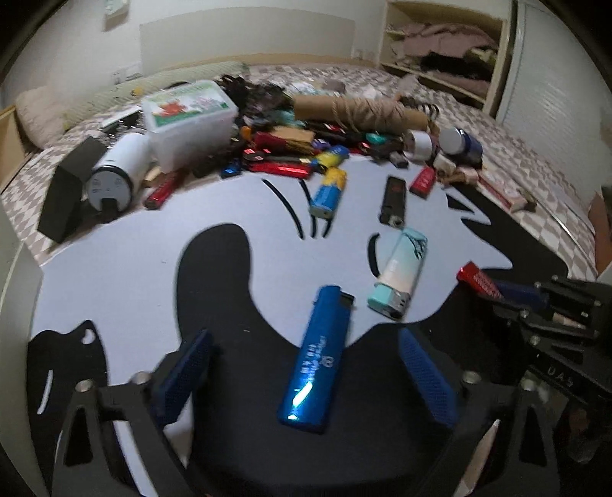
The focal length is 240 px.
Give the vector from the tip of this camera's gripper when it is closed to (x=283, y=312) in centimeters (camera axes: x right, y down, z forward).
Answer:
(-1.2, -0.5, 0.5)

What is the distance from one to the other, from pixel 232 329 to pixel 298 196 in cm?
13.5

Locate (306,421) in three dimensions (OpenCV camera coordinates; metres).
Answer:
(0.001, 0.071, 0.087)

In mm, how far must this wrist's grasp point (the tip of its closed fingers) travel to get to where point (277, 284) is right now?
32

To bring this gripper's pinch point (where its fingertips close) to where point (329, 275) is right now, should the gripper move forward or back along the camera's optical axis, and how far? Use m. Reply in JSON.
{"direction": "forward", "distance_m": 0.024}

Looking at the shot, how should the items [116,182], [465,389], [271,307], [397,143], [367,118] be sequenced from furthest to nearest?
[397,143]
[367,118]
[116,182]
[271,307]
[465,389]

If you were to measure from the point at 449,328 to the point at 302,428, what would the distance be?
0.362 ft

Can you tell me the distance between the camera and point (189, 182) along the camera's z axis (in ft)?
0.75

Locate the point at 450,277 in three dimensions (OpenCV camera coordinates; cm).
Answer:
(11.5, 1.2, 15.8)

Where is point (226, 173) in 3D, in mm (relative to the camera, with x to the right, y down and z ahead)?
(-83, -96, 231)

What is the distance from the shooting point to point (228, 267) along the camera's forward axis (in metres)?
0.15

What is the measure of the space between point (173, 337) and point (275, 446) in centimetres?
8.4

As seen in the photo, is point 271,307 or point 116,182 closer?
point 271,307

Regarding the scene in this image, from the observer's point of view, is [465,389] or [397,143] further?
[397,143]

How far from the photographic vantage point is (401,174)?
26.3cm

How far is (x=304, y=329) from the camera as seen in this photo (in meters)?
0.13

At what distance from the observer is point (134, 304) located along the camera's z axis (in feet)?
0.43

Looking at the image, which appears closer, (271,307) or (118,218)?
(271,307)

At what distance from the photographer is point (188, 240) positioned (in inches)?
6.72

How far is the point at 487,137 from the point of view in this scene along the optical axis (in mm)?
506

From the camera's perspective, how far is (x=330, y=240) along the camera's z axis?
176mm

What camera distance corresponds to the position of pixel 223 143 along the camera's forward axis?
0.24 metres

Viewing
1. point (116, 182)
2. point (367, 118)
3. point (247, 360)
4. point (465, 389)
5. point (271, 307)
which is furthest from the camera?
point (367, 118)

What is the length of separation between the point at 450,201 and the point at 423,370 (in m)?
0.23

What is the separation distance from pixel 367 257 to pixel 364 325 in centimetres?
5.5

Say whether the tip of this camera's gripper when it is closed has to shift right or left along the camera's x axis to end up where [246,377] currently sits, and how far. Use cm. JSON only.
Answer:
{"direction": "left", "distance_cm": 2.9}

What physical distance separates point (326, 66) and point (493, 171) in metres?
1.08
